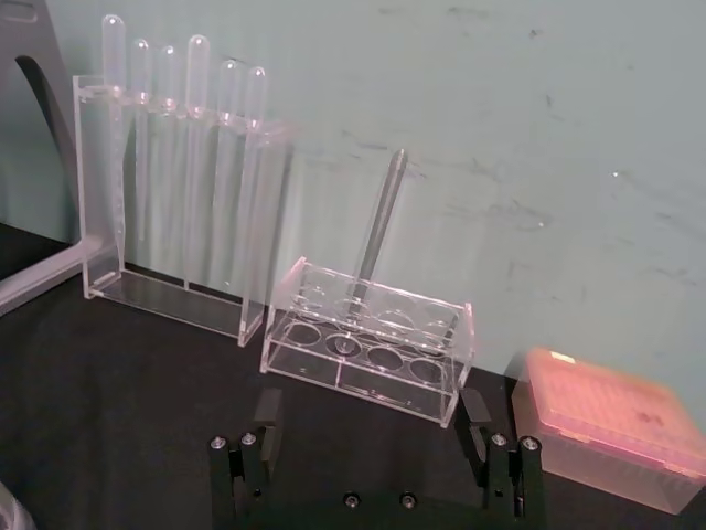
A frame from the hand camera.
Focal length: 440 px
(1) Find the difference in distance from the camera, the spot at [686, 377] versus the spot at [574, 114]. Answer in a sentence.
Solution: The spot at [686, 377] is 6.0 centimetres farther back.
(2) What's the z-distance of the spot at [431, 198] from the camera? Answer in a sentence.
Solution: It's 36.4 centimetres away.
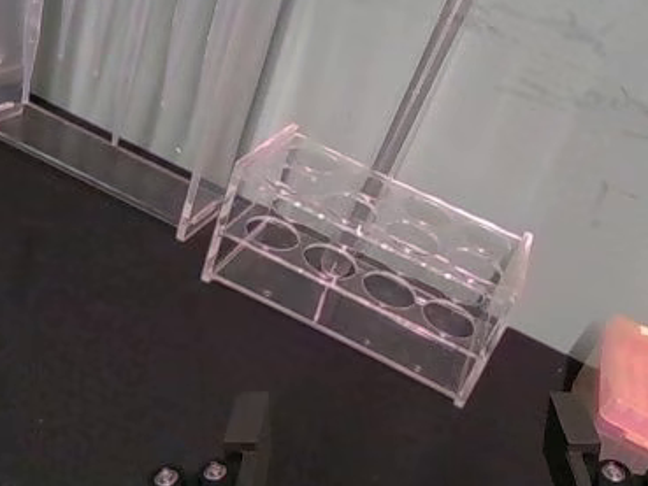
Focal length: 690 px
(3) Find the difference in distance from the camera, the spot at [311, 95] versus the spot at [538, 4]. Answer in a sentence.
Solution: The spot at [311, 95] is 7.1 centimetres farther back.
(4) What's the z-distance of the spot at [172, 118] from the camera? Answer in a sentence.
Solution: It's 46.3 centimetres away.
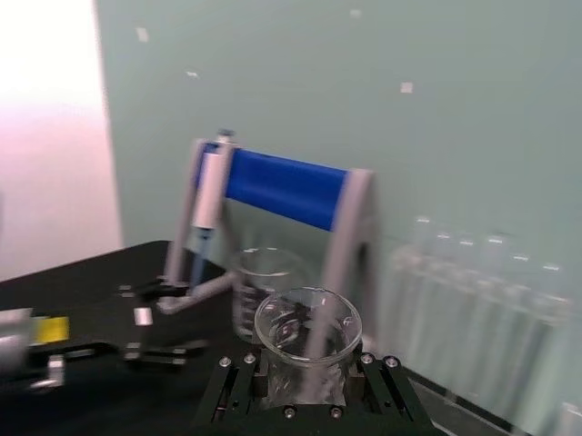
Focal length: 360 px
(5) Find the difference in distance from the camera, the spot at [36, 212] versus the spot at [441, 328]. Answer in a sentence.
Solution: The spot at [36, 212] is 44.6 centimetres farther back.
(6) What's the z-distance of the spot at [207, 115] from the camera? Answer in a sentence.
Solution: It's 66.1 centimetres away.
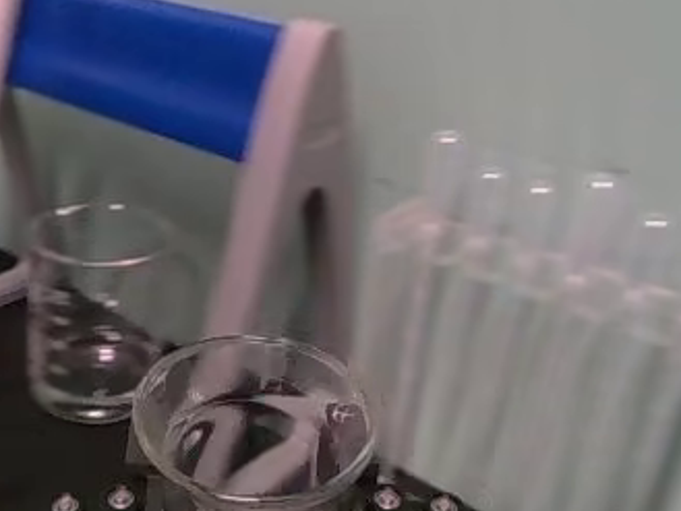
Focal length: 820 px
(7) Find the difference in distance from the camera, the spot at [348, 216] versus the spot at [253, 149]. Answer in a sentence.
Solution: The spot at [348, 216] is 6.8 centimetres farther back.
(8) What's the z-distance of the spot at [603, 50] from the camera? Answer in a sentence.
Solution: It's 39.2 centimetres away.
